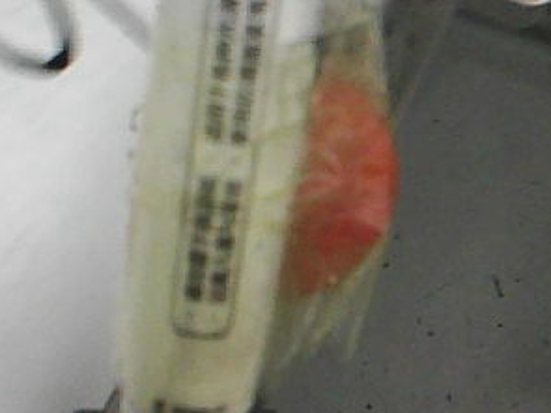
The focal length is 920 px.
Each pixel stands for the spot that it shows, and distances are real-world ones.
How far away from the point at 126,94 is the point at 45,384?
0.071m

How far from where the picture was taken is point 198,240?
84mm

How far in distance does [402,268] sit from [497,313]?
11.2 cm

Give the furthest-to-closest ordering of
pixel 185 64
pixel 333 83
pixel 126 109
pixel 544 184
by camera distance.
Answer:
pixel 544 184, pixel 126 109, pixel 333 83, pixel 185 64

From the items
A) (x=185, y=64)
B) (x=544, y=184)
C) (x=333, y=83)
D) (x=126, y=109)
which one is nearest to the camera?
(x=185, y=64)

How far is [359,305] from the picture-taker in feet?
0.388

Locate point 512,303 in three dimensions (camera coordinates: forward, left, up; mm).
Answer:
(1046, -257, -107)

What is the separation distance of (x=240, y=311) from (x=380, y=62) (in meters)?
0.033

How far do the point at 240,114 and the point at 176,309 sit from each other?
0.020m

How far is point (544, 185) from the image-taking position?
3.553ft

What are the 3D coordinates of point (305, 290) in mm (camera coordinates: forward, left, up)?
(103, -3, -9)

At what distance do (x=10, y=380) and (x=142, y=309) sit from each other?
5.10 inches

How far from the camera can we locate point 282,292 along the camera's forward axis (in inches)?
4.06

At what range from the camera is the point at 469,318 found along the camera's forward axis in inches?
41.18

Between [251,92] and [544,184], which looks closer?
[251,92]

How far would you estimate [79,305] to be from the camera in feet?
0.705

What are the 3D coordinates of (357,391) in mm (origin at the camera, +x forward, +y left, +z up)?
(1029, -89, -204)

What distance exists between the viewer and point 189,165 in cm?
8.1

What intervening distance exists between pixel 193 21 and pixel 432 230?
3.353 ft

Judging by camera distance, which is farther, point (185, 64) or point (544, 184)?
point (544, 184)

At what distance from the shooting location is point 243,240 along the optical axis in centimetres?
8.5

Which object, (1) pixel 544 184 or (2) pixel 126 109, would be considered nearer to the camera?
(2) pixel 126 109

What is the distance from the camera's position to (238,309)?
0.288ft
